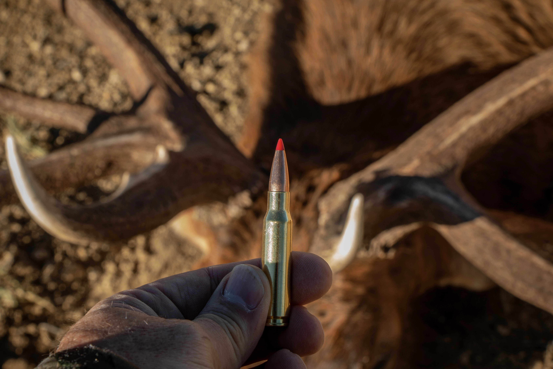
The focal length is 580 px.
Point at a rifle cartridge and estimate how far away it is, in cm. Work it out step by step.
Location: (277, 240)
Edge pixels: (277, 325), (279, 139)
Span in the image = sqrt((279 - 277)**2 + (325 - 139)**2) = 186 px
Physical span ~ 7.1 cm
Depth = focal length * physical span / span in the image = 580 * 7.1 / 186 = 22.1 cm
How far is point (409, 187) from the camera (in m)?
0.28
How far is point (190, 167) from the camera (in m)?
0.31
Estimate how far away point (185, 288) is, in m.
0.24
